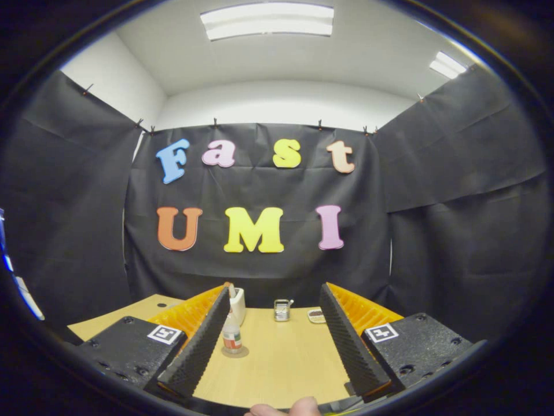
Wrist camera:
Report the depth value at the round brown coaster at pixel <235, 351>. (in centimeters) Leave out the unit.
43.9
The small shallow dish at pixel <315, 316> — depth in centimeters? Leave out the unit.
71.9
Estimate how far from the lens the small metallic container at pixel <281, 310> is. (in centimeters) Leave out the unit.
72.7
